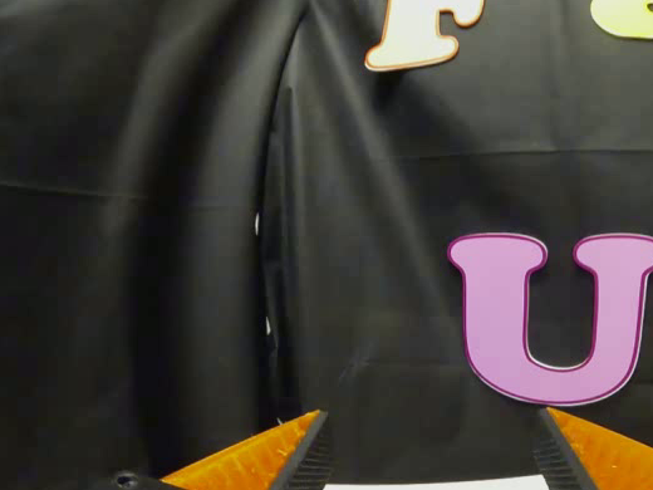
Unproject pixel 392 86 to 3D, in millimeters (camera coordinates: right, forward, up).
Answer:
(101, 639, 311)

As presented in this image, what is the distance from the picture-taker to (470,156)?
558 mm

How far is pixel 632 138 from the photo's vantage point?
16.07 inches

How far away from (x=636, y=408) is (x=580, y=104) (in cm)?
51.6

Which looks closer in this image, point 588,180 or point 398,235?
point 588,180

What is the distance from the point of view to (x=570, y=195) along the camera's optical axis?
0.47 meters

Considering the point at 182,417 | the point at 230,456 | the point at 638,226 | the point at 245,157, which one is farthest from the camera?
the point at 245,157

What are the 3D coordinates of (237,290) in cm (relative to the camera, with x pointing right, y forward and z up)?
(-14.0, 61.2, -7.9)

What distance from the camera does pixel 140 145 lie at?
1.561 ft

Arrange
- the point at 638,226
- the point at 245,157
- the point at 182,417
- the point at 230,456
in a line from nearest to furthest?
the point at 230,456
the point at 638,226
the point at 182,417
the point at 245,157

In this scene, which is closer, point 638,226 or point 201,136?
point 638,226

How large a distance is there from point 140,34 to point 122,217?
0.912ft

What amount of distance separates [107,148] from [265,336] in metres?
0.41

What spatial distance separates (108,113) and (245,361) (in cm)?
44.3

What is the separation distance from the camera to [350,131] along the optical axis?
2.184ft

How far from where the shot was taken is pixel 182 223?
55.2 centimetres

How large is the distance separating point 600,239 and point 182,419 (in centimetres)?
64.7

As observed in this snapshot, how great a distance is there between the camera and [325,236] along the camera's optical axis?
25.52 inches

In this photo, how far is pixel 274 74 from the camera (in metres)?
0.69

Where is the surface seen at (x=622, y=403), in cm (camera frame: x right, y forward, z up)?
(39.3, 40.9, -26.8)

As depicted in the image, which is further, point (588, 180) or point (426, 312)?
point (426, 312)

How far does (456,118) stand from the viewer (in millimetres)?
572

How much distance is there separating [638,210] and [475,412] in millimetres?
414
